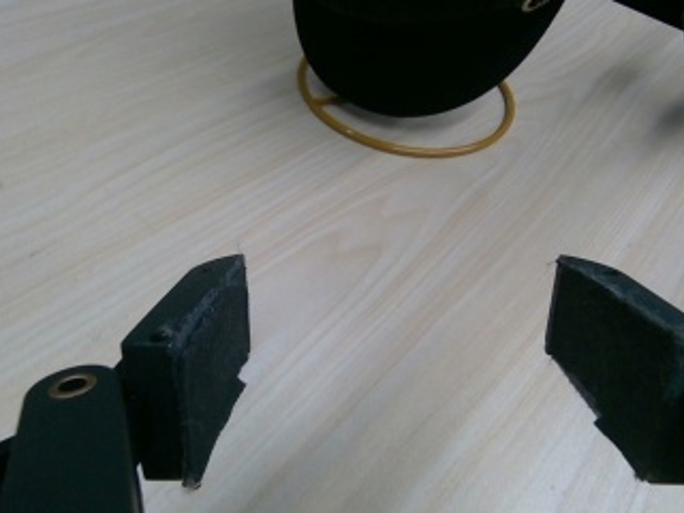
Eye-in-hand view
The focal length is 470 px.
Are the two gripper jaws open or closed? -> Open
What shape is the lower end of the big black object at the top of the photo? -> Rounded
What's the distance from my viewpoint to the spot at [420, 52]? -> roughly 24.5 cm
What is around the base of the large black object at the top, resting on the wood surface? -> A yellow-brown ring
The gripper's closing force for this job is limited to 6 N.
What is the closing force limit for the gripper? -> 6 N
